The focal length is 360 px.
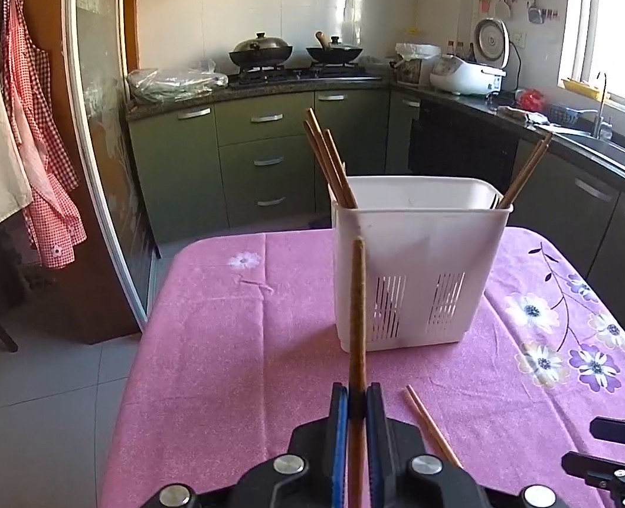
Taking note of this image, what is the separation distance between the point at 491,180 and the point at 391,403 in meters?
1.093

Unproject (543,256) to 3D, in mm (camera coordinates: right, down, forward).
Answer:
(351, -7, 478)

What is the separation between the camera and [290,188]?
6.158ft

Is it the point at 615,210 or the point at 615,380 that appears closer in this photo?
the point at 615,380

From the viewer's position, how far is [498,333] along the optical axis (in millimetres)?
353

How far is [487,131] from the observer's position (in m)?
1.122

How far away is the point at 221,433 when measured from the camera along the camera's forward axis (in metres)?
0.274

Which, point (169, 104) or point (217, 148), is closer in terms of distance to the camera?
point (169, 104)

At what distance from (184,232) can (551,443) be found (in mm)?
1841

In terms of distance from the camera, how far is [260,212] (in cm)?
190.2

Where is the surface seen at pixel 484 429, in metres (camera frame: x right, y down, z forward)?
(0.146, 0.147, 0.258)

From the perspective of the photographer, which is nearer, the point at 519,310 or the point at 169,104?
the point at 519,310

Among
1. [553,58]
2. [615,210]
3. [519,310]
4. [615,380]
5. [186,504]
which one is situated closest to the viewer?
[186,504]

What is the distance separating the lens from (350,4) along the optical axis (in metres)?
1.880

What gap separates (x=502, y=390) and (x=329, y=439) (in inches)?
11.04

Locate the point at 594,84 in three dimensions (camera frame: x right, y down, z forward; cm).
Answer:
(123.5, -85.0, 115.8)

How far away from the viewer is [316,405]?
29.5 cm

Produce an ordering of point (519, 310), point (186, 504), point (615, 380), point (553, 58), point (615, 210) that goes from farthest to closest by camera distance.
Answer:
point (553, 58) > point (615, 210) > point (519, 310) > point (615, 380) > point (186, 504)

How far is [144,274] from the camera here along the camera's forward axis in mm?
1531

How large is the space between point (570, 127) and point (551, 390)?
1270 mm

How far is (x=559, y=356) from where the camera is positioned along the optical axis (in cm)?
31.6

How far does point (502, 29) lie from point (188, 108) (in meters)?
1.444

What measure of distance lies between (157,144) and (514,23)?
1.835m
